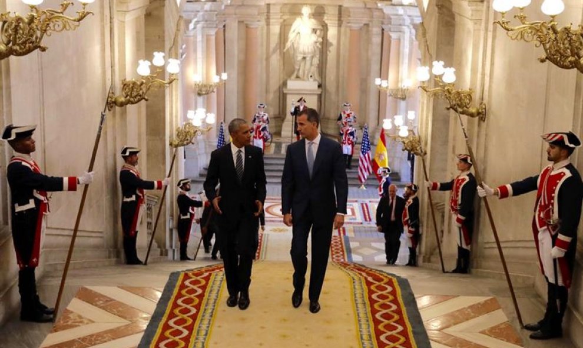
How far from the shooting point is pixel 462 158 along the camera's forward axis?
10711 millimetres

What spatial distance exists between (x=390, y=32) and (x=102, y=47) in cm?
1361

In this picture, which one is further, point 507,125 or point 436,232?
point 436,232

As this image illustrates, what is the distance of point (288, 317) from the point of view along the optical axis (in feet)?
22.6

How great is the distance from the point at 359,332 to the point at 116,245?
5.63 metres

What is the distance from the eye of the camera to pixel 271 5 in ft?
84.2

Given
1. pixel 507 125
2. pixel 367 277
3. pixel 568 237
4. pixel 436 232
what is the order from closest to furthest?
pixel 568 237 < pixel 367 277 < pixel 507 125 < pixel 436 232

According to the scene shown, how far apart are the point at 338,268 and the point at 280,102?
1735 centimetres

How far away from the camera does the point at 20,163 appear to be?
6711 millimetres

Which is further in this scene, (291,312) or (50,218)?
(50,218)

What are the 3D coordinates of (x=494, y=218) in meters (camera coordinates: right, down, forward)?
(2.50, 0.54, 10.35)

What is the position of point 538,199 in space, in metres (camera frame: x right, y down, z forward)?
(2.04, 0.21, 6.93)

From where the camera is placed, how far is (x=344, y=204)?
22.1ft

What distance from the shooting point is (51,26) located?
887 cm

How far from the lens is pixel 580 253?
6652mm

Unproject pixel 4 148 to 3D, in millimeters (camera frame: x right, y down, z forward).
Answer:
(-2377, -210, 6957)

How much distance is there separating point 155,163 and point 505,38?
6.41 m

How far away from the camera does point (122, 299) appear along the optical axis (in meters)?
7.30

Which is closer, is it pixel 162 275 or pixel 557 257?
pixel 557 257

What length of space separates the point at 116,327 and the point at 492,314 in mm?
3122

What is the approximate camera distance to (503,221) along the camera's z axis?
9.84 m

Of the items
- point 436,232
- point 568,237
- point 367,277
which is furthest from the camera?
point 436,232

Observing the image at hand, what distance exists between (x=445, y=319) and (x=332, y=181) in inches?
58.2
